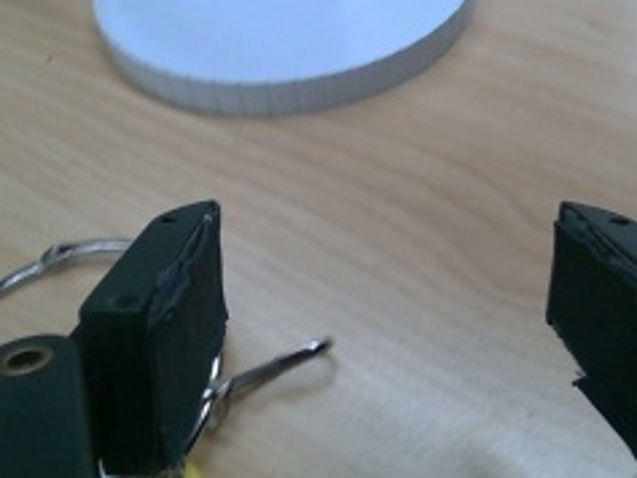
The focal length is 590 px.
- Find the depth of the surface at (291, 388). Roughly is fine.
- 15 centimeters.
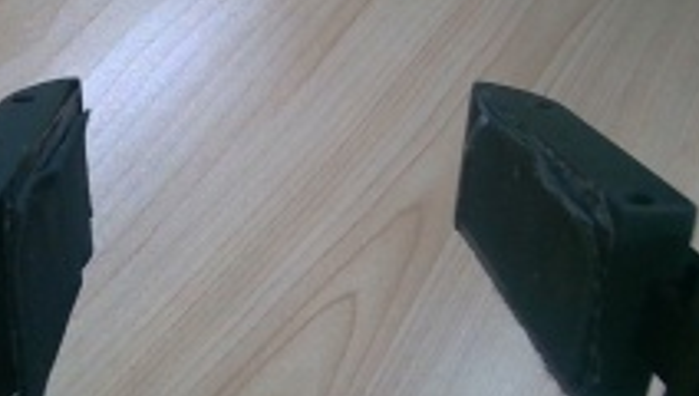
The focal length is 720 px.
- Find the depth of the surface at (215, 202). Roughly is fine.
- 21 centimeters.
